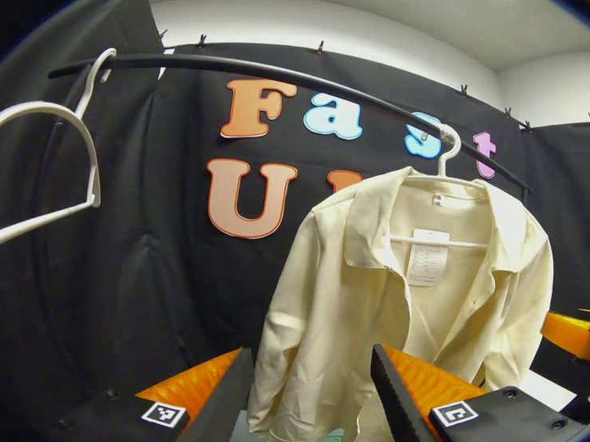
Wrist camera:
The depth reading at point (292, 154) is 87.6 cm.
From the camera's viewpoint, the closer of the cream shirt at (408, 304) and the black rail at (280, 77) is the black rail.
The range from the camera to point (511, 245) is 24.2 cm.
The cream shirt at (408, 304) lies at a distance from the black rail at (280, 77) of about 30.9 cm.
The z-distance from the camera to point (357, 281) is 32.4 cm.
